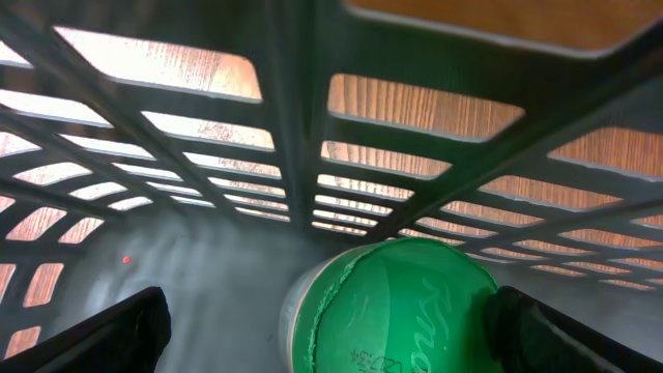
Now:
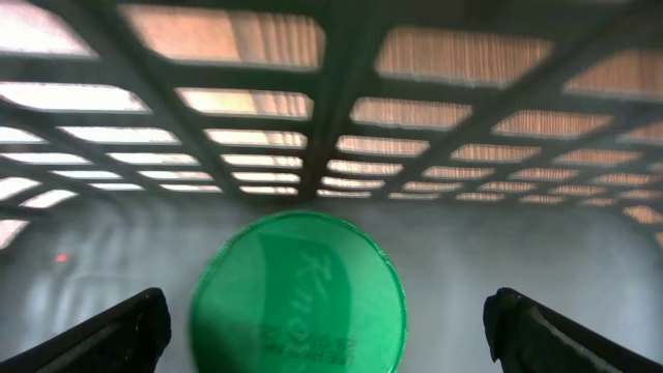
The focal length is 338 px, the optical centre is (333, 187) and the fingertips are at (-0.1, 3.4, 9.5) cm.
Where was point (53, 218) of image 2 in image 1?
[126, 220]
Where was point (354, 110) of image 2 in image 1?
[489, 182]
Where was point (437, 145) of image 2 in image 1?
[553, 222]
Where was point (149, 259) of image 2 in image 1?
[208, 273]
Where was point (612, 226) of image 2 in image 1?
out of view
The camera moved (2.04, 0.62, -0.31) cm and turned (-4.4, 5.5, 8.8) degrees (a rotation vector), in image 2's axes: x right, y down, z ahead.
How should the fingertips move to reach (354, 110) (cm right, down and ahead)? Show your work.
Same point in image 1: (489, 182)
Lens distortion: small
Corrected for the turn = (489, 182) rotated by (4.4, -5.5, -8.8) degrees = (448, 136)
Parallax in x = 448 - 354 = 94 px
Pixels from centre = 448 - 333 = 115 px
Depth = (focal length × move right - pixels from centre × move ahead) / parallax = (338 × 2.04 - 115 × (-0.31)) / 94 = (689.52 - (-35.65)) / 94 = 725.17 / 94 = 7.7 cm
Right of the camera = (x - centre x) × depth / focal length = (354 - 333) × 7.7 / 338 = 0.5 cm
Down from the camera = (y - centre y) × depth / focal length = (110 - 187) × 7.7 / 338 = -1.8 cm
From the fingertips = (right, down, depth) - fingertips = (0.5, -1.8, 7.7) - (-0.1, 3.4, 9.5) = (0.6, -5.2, -1.8) cm
Between the fingers? no
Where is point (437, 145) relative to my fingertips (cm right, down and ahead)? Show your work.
Same point in image 1: (553, 222)
Lens distortion: small
Corrected for the turn = (553, 222) rotated by (4.4, -5.5, -8.8) degrees = (510, 165)
Parallax in x = 510 - 437 = 73 px
Pixels from centre = 510 - 333 = 177 px
Depth = (focal length × move right - pixels from centre × move ahead) / parallax = (338 × 2.04 - 177 × (-0.31)) / 73 = (689.52 - (-54.87)) / 73 = 744.39 / 73 = 10.2 cm
Right of the camera = (x - centre x) × depth / focal length = (437 - 333) × 10.2 / 338 = 3.1 cm
Down from the camera = (y - centre y) × depth / focal length = (145 - 187) × 10.2 / 338 = -1.3 cm
From the fingertips = (right, down, depth) - fingertips = (3.1, -1.3, 10.2) - (-0.1, 3.4, 9.5) = (3.2, -4.7, 0.7) cm
Between the fingers? no
